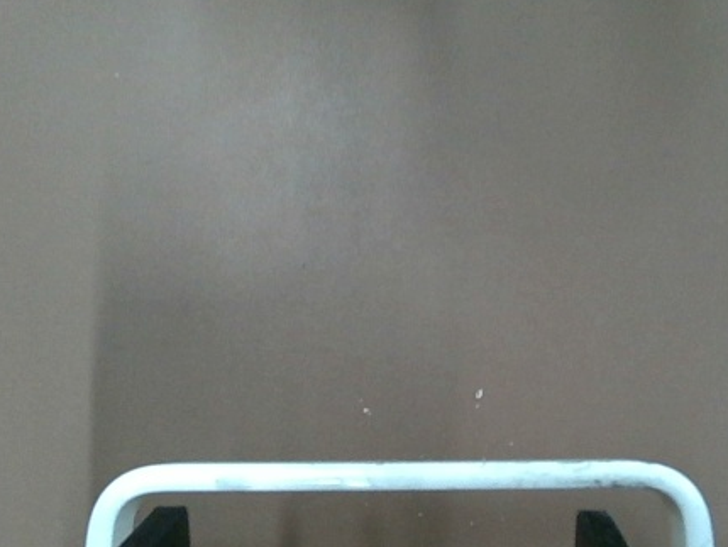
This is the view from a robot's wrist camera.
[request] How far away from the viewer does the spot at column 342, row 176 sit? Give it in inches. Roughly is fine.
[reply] Roughly 13 inches from the viewpoint.
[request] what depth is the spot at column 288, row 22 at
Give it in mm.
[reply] I'd say 342 millimetres.
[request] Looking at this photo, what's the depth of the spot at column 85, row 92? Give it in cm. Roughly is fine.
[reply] 35 centimetres from the camera.
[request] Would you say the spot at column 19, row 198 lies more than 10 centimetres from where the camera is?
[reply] yes
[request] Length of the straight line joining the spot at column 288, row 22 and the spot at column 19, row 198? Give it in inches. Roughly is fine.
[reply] Just about 6 inches.
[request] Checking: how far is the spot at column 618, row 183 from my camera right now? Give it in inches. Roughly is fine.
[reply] About 13 inches from the camera.
